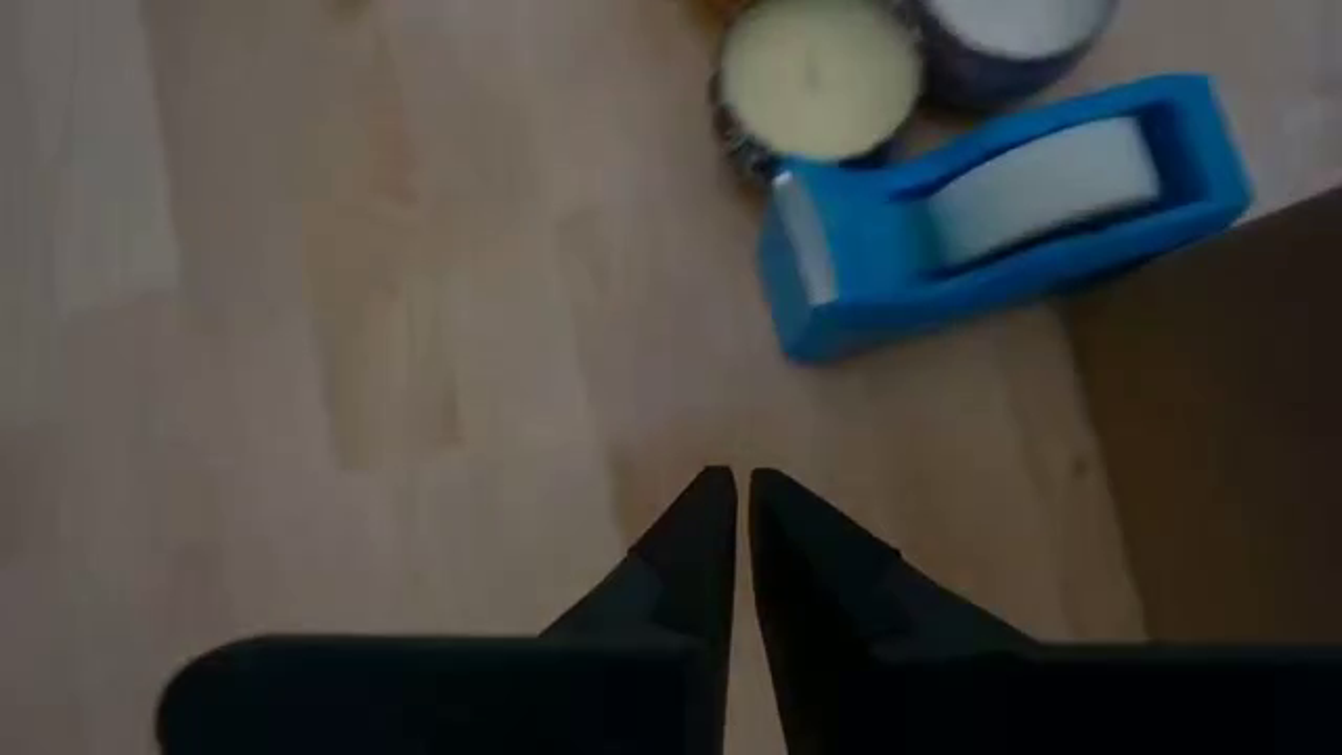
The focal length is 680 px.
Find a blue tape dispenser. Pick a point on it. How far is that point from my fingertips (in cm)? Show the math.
Where the fingertips would meet: at (739, 496), depth ≈ 10.9 cm
Blue tape dispenser: at (1097, 179), depth ≈ 16.2 cm
Ahead = object depth − fingertip depth = 16.2 − 10.9 = 5.3 cm
Right of the fingertips ≈ 9.1 cm
Down from the fingertips ≈ -6.7 cm
Straight-line distance = √(ahead² + right² + down²) = √(5.3² + 9.1² + (-6.7)²) = 12.5 cm
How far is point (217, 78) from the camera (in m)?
0.238
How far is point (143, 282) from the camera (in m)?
0.231
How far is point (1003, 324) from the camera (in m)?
0.217
